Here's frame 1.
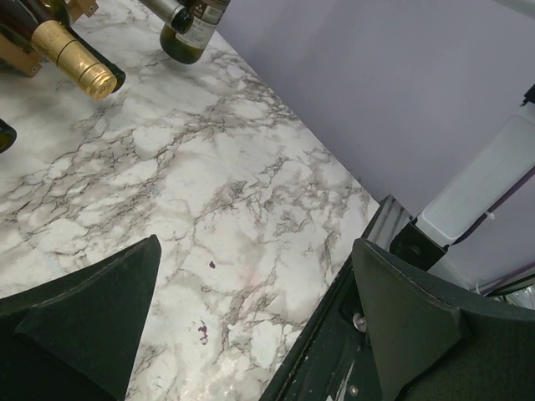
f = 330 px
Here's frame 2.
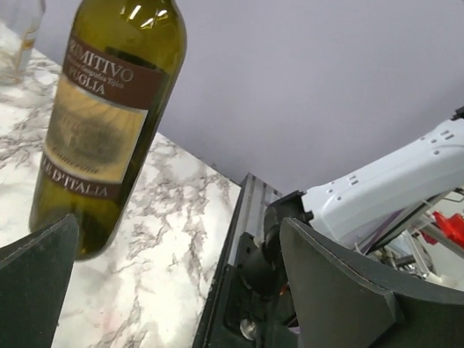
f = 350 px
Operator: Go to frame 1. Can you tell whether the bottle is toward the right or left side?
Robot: Left.
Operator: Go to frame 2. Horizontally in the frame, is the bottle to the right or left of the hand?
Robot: Left.
